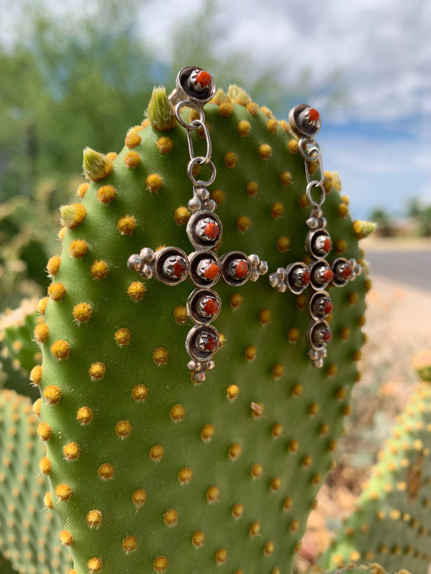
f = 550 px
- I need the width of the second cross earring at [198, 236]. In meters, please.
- 0.026m
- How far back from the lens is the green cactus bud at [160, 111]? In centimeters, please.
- 10.6cm
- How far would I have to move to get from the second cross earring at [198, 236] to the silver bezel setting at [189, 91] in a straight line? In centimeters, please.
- 2.9cm
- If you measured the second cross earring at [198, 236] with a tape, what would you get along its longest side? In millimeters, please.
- 60mm
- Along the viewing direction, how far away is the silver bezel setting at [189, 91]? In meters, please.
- 0.107m
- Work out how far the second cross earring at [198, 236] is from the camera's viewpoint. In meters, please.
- 0.103m
